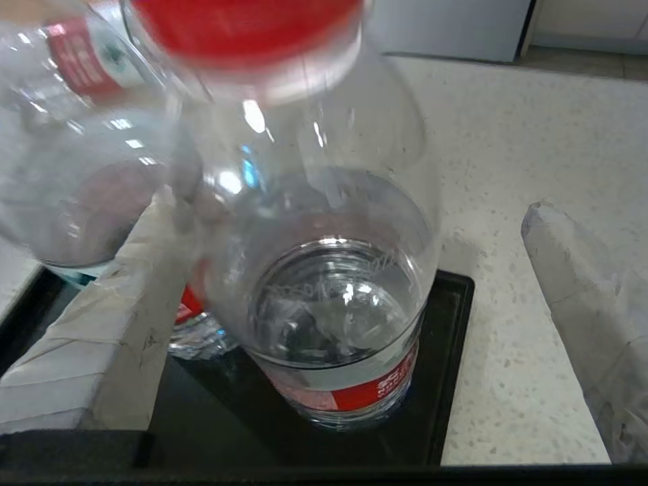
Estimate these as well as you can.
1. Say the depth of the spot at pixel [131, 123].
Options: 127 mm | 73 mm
127 mm
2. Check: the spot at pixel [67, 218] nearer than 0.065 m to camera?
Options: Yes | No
No
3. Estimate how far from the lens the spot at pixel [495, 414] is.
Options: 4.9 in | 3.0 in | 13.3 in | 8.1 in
8.1 in
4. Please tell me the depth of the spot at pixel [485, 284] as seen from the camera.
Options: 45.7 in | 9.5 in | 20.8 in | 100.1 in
9.5 in
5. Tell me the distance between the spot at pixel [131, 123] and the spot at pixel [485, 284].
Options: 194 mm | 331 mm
194 mm
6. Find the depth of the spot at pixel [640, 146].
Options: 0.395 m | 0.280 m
0.280 m
